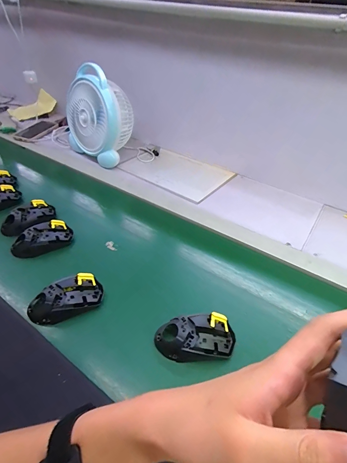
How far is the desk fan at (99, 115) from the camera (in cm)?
83.9
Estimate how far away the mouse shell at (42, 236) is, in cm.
56.5
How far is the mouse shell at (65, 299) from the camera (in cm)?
45.9
